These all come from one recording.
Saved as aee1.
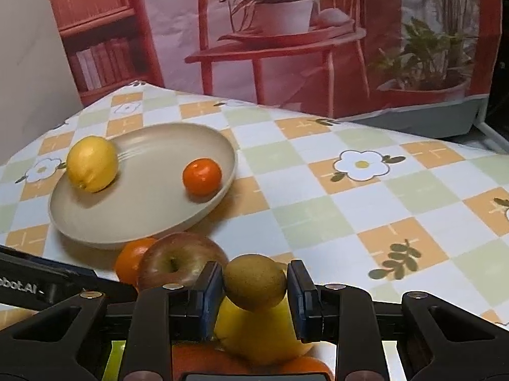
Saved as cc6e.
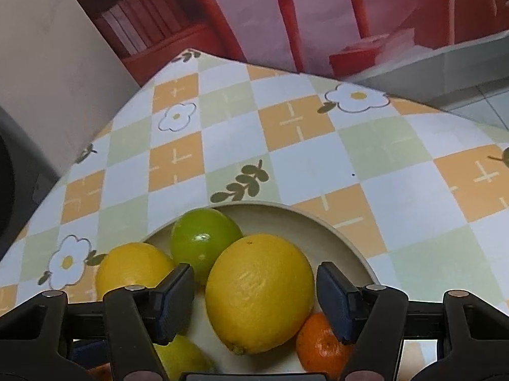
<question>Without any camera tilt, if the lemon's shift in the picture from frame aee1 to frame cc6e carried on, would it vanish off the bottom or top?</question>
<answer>Bottom</answer>
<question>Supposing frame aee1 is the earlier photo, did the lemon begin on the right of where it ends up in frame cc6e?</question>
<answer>No</answer>
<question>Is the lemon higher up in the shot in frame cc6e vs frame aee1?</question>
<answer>No</answer>
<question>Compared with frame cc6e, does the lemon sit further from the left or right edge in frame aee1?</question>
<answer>Right</answer>
